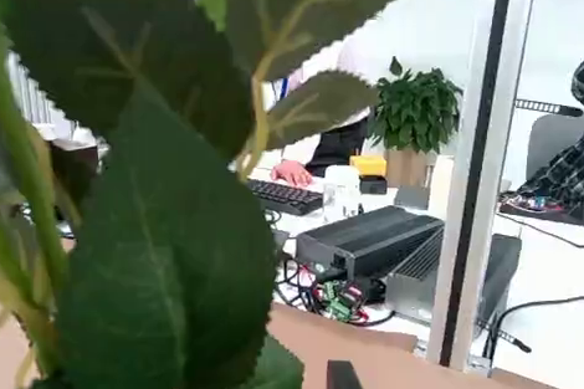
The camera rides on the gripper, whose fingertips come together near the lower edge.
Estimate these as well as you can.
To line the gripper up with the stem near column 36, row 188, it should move 0.031 m to the left and 0.064 m up.
